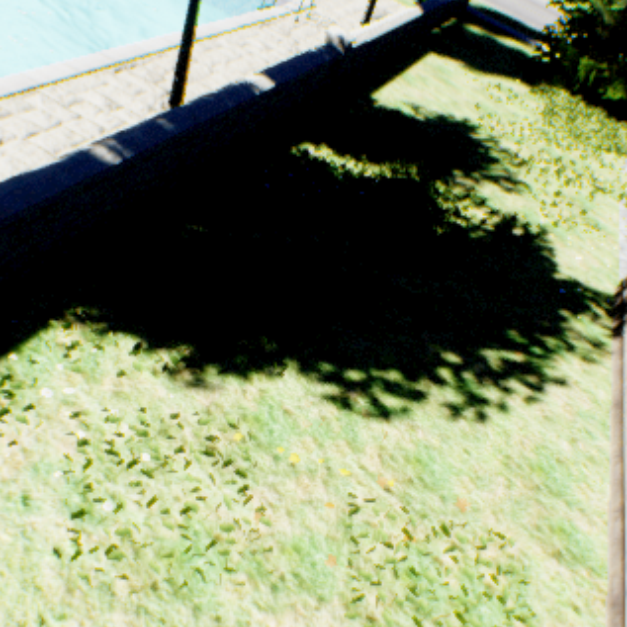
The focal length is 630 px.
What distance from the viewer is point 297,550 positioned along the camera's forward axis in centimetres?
445

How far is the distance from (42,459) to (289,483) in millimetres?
1847

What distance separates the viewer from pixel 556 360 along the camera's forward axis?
781cm

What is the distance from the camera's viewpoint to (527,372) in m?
7.37

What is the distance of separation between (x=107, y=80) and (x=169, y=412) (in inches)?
244

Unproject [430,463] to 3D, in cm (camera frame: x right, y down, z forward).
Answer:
(106, 141, 564)

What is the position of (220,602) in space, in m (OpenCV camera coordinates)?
(-0.62, 1.93, 3.94)

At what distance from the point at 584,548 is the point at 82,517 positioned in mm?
4291

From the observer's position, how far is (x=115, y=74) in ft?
31.9

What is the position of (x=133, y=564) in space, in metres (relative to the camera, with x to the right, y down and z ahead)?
(-1.18, 1.67, 3.95)

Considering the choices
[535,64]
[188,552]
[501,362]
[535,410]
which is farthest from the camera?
[535,64]

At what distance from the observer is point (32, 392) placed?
4782 mm

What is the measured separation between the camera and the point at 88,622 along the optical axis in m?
3.57

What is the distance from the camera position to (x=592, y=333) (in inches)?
342

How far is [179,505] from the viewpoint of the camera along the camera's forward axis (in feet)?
14.5

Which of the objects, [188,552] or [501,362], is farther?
[501,362]

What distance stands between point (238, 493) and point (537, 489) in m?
2.97

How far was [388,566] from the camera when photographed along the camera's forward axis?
4604 mm

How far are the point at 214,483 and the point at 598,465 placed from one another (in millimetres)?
4159

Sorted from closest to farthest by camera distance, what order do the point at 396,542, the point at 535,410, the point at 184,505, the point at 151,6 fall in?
the point at 184,505
the point at 396,542
the point at 535,410
the point at 151,6

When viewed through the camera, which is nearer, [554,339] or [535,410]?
[535,410]

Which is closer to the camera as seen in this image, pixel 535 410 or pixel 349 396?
pixel 349 396

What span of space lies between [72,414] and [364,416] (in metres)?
2.58
